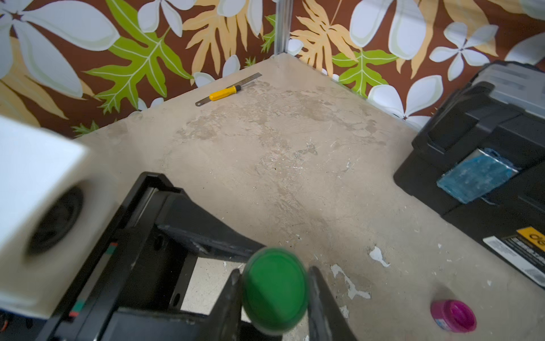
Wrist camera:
Sliding the green lid seen at (x=275, y=295) straight sideways in the image until it meets the magenta paint jar seen at (x=453, y=315), which direction would it travel: left or right?
Right.
Suppose a robot labels objects in order along a horizontal pass, and the magenta paint jar seen at (x=453, y=315) gets a later label than the green lid seen at (x=275, y=295). Did it start at the left or right?
Left.
Flicking between left and right images of a stereo camera here, which would appear to jump less: the magenta paint jar seen at (x=453, y=315) or the green lid seen at (x=275, y=295)?
The magenta paint jar.
If you ran a tape measure from the lens to each object, which of the magenta paint jar seen at (x=453, y=315) or the green lid seen at (x=275, y=295) would give the smaller reading?
The green lid.
